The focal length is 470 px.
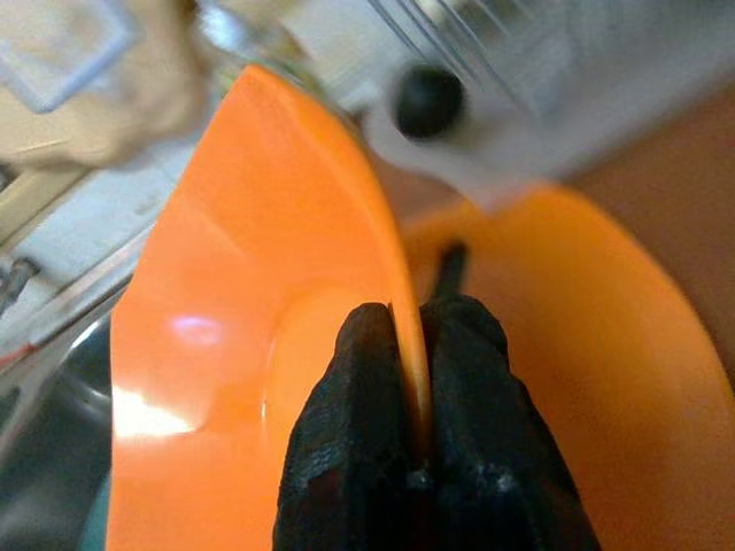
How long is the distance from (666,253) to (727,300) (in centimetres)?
2.9

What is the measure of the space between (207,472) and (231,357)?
0.05m

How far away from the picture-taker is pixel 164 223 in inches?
7.44

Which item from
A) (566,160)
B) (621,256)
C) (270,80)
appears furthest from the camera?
(566,160)

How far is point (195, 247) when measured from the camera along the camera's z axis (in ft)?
0.63

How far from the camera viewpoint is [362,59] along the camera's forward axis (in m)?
0.48

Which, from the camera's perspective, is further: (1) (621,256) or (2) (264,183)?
(1) (621,256)

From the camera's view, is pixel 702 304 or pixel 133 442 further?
pixel 133 442

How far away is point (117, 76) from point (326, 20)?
217mm

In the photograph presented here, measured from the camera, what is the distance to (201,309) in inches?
7.96

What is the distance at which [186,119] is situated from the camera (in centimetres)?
49.7

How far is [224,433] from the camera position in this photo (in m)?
0.20

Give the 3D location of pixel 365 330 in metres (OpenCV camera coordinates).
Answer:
(0.000, 0.011, 0.080)

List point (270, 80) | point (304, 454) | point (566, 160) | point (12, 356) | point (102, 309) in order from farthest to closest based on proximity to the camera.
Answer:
point (12, 356) > point (102, 309) > point (566, 160) > point (270, 80) > point (304, 454)

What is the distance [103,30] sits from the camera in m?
0.42

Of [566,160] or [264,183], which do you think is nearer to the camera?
[264,183]

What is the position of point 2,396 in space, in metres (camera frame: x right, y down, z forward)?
(-0.448, 0.157, 0.569)

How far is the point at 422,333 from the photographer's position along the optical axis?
75 mm

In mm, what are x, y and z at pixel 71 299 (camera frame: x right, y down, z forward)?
(-390, 39, 610)

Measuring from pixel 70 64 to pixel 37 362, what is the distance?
0.37 m

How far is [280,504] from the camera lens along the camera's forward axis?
0.06 m

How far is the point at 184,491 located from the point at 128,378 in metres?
0.06

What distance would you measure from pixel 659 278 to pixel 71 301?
66.4cm
